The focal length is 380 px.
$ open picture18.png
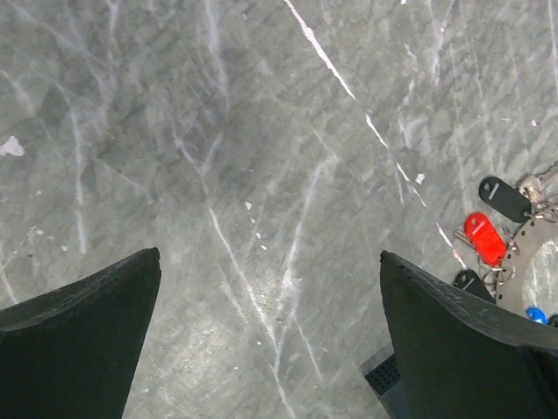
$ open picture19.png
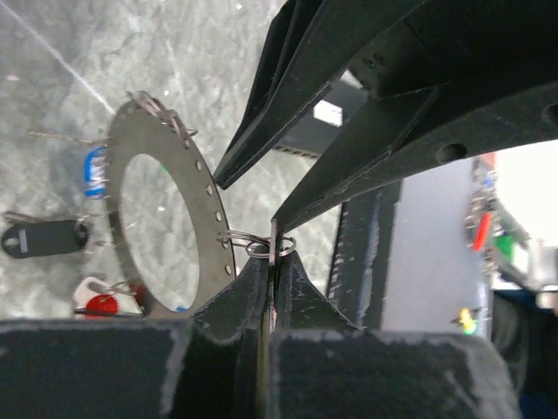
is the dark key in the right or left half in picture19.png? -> left
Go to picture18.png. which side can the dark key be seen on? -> right
